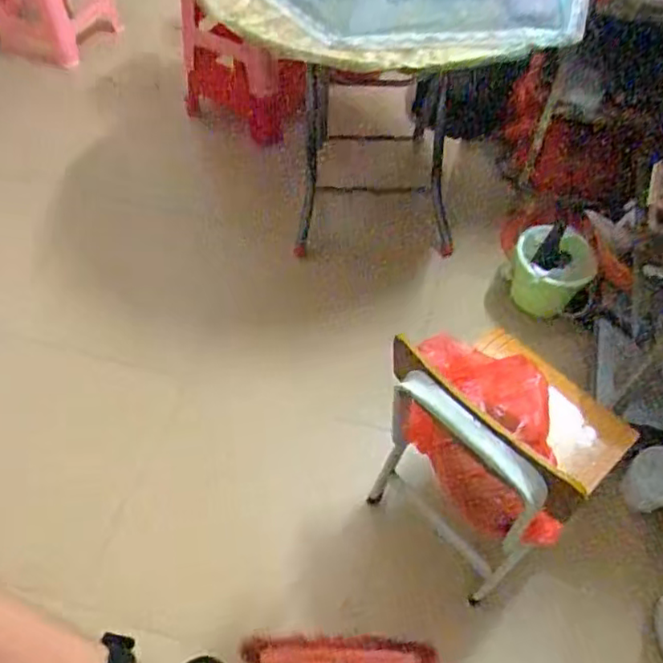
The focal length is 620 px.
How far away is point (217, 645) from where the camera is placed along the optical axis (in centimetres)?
149.2

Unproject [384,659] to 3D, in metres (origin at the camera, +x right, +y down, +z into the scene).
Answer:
(0.098, 0.603, 1.132)

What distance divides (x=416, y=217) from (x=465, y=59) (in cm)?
92.1

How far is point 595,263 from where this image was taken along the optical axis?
167.2 centimetres

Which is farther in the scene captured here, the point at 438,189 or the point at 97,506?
the point at 438,189

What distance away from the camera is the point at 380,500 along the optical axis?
145.4 centimetres

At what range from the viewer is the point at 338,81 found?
1.754m

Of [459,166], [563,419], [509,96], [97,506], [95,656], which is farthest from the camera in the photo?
[459,166]

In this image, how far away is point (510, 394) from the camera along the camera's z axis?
1088mm

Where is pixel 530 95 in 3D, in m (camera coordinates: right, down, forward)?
(0.600, -0.709, 1.854)

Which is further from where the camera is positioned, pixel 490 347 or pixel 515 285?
pixel 515 285

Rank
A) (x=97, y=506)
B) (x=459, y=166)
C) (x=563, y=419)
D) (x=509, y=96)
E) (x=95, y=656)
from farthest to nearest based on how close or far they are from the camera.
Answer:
(x=459, y=166) > (x=509, y=96) > (x=97, y=506) > (x=563, y=419) > (x=95, y=656)

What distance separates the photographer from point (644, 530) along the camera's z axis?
1.372 metres

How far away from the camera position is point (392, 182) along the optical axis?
2148mm

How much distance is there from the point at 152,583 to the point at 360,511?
0.560 metres

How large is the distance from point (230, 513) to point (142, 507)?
0.747 ft

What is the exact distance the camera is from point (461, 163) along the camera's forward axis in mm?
2043

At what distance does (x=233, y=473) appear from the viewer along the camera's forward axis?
5.334 ft

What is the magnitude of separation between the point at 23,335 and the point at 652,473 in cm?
168.8

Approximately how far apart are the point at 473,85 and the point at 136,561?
1.628 metres

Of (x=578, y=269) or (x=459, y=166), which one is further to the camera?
(x=459, y=166)

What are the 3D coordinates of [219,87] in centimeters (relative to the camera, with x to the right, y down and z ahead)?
(-35.7, -77.9, 196.4)

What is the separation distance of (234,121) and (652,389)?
1.471 m
